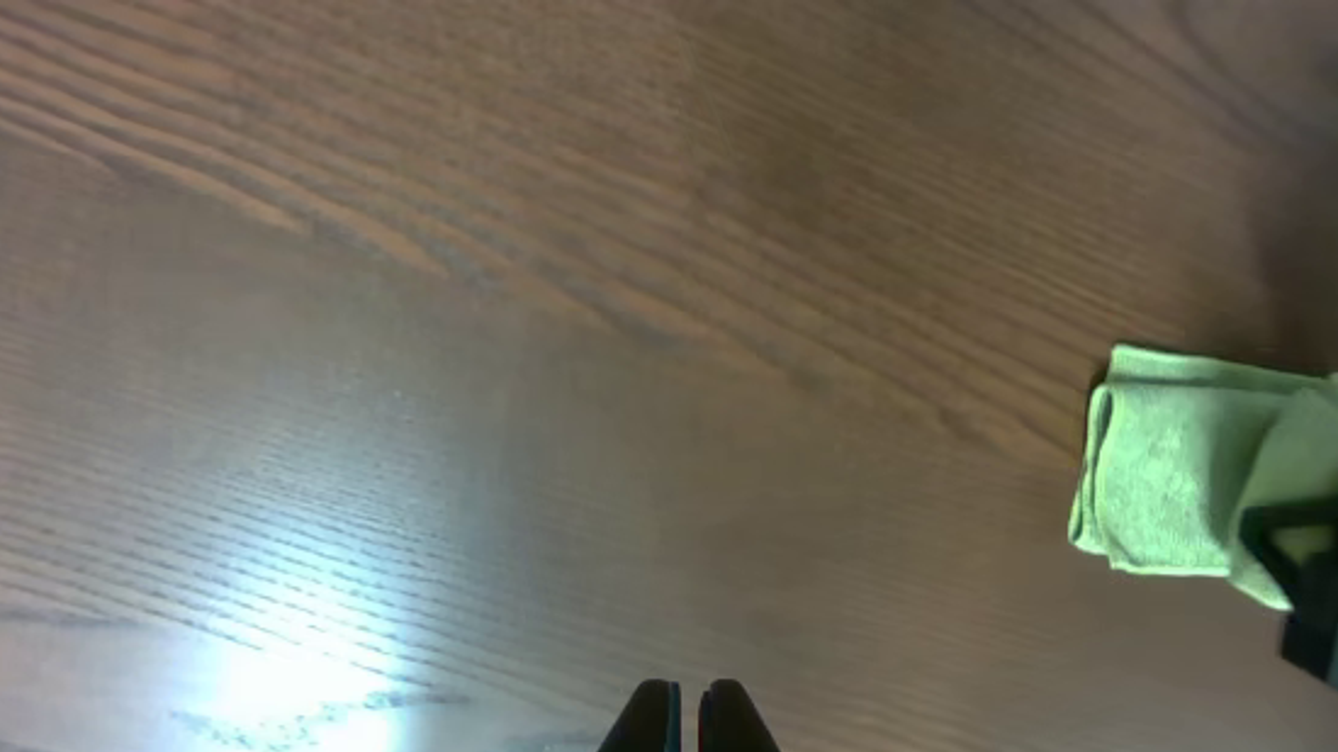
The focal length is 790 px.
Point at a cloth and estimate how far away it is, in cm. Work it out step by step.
Location: (1217, 436)
Edges: (1220, 576), (1255, 367)
Span in the image = √((1255 - 1220)² + (576 - 367)²) = 212 px
Physical span ≈ 11.6 cm
Distance from the camera = focal length · physical span / span in the image = 790 · 11.6 / 212 = 43.2 cm
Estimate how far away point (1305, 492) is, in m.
0.378
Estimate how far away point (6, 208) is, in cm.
31.0
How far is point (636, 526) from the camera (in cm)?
37.2
